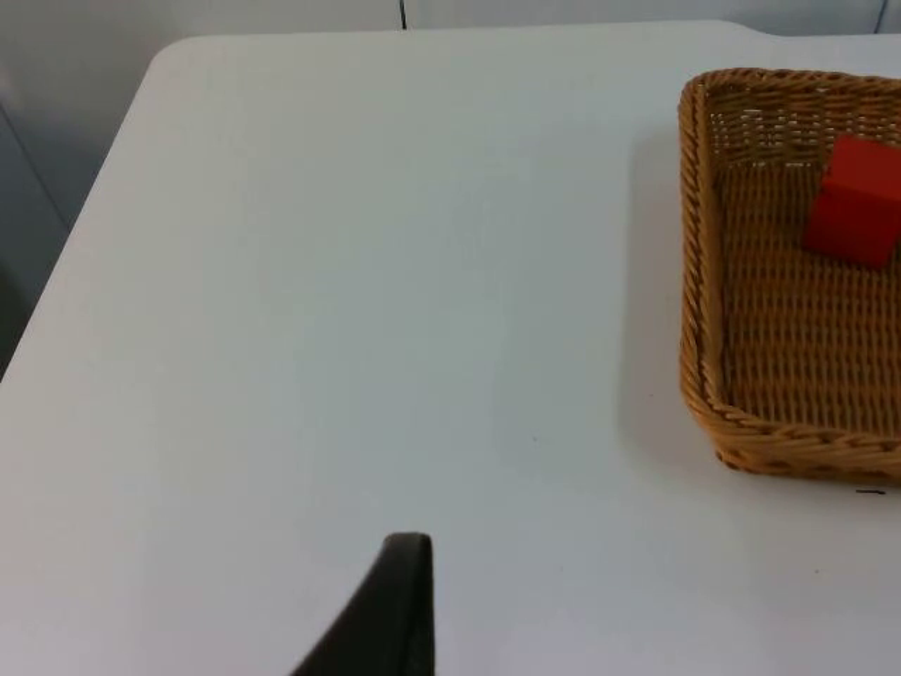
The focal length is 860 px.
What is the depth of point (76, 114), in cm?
82.2
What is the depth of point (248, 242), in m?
0.581
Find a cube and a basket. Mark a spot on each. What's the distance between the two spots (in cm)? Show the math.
Cube: pixel (855, 202), depth ≈ 48.2 cm
Basket: pixel (696, 282), depth ≈ 44.6 cm
Gap across the image ≈ 10.8 cm
Depth gap = 48.2 − 44.6 = 3.6 cm
Distance = √(gap across the image² + depth gap²) = √(10.8² + 3.6²) = 11.4 cm
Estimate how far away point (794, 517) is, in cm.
43.0
